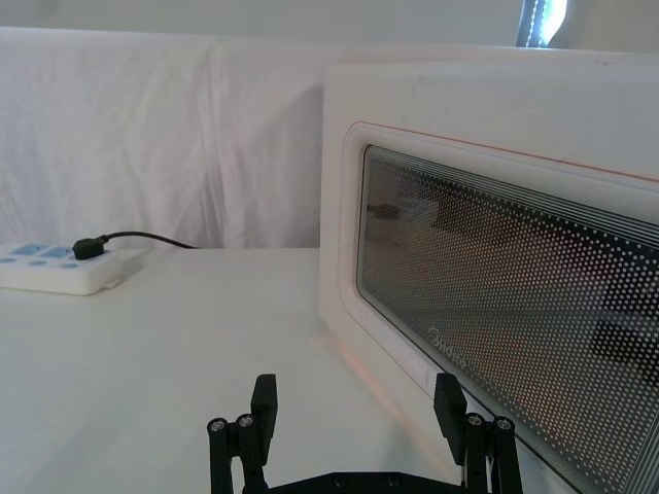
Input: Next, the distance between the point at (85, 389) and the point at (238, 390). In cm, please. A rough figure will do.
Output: Approximately 12 cm.
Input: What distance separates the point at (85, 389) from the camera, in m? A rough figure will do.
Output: Approximately 0.33 m.
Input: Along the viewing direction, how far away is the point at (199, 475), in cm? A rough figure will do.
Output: Approximately 26 cm.
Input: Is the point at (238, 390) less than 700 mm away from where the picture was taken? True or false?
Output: True.
